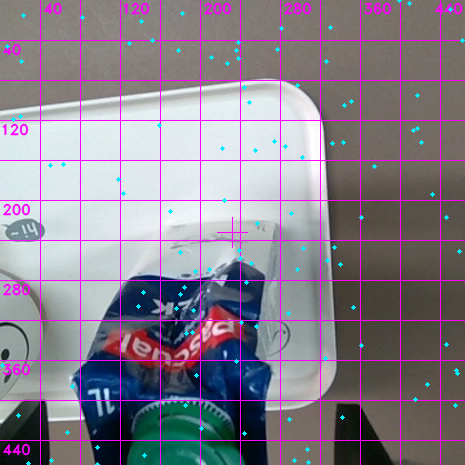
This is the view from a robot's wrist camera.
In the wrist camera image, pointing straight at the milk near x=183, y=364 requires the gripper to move up.
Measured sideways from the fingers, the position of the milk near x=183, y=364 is 0.004 m to the left.
